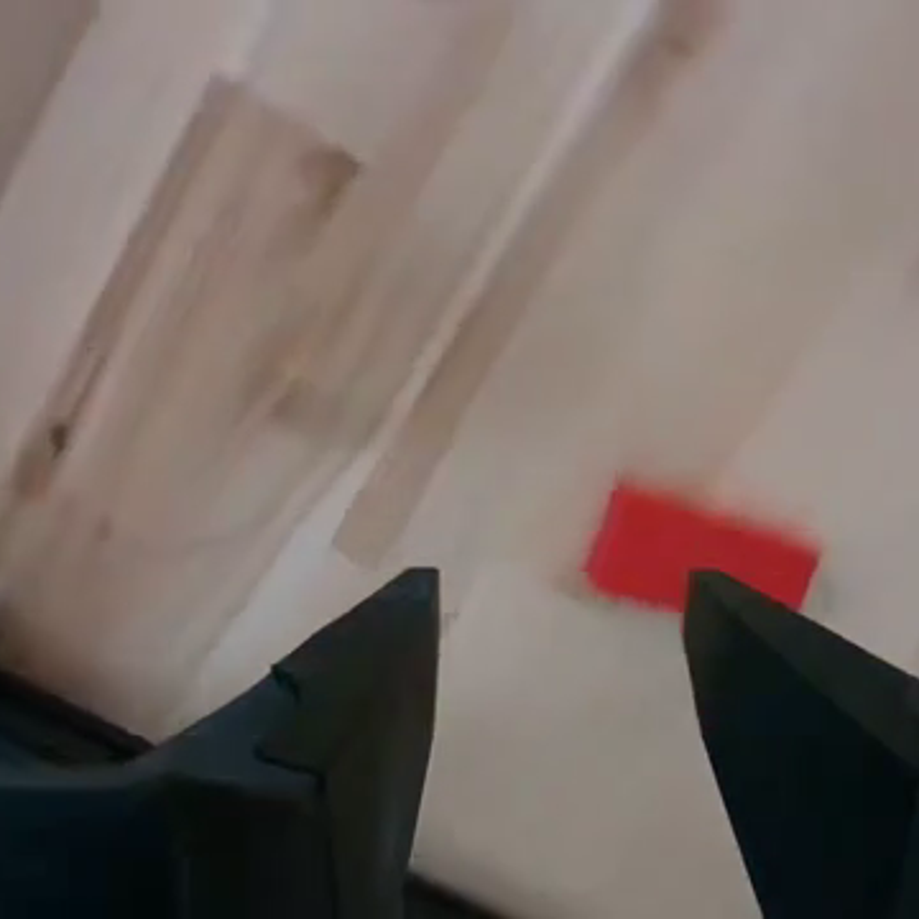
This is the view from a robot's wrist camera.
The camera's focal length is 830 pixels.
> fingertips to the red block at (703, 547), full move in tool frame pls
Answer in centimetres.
right: 4.9 cm, down: 5.0 cm, forward: 12.4 cm
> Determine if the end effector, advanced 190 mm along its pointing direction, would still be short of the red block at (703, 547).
no
